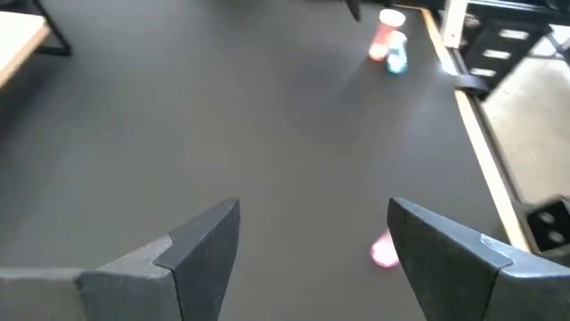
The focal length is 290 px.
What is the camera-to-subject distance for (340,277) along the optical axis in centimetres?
24.0

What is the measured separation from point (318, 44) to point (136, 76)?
24.9cm

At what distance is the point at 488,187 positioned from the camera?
307 millimetres

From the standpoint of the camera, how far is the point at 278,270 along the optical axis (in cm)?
23.8

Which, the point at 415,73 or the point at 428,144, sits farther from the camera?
the point at 415,73

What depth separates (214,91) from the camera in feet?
1.14

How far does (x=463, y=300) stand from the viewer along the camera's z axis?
6.8 cm

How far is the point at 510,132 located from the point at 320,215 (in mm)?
1785

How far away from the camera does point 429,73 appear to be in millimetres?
407

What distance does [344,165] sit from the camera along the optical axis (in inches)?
11.98

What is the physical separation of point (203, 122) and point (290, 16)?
0.25 metres

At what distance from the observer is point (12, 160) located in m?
0.27

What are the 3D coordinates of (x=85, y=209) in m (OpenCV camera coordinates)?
(-0.176, 0.040, 0.250)

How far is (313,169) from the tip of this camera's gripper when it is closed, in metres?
0.19

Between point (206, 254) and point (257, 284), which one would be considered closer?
point (206, 254)

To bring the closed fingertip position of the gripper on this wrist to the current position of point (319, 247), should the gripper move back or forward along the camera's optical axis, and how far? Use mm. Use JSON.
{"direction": "forward", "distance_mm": 143}

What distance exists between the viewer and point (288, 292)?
0.23m

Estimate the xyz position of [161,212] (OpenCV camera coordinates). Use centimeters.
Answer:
(-11.2, 4.4, 25.6)

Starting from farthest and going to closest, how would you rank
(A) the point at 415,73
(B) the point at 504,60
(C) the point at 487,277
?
(B) the point at 504,60, (A) the point at 415,73, (C) the point at 487,277

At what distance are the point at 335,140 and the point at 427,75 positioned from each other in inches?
7.66

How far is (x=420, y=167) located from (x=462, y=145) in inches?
2.73

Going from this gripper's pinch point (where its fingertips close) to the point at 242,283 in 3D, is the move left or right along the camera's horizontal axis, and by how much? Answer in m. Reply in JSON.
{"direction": "left", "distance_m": 0.046}

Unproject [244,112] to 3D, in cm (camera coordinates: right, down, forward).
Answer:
(-4.9, -5.8, 33.2)

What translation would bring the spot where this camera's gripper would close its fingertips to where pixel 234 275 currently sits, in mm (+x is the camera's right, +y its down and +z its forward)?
(-53, 72, 123)

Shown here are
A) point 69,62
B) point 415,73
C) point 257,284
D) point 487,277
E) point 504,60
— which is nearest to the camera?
point 487,277

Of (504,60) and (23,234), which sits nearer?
(23,234)

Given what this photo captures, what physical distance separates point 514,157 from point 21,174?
1.86 m
